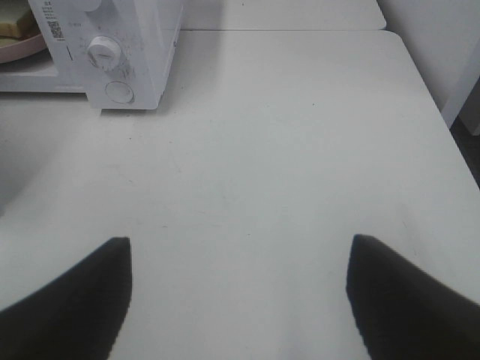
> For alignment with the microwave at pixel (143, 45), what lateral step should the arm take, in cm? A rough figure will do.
About 11 cm left, I think.
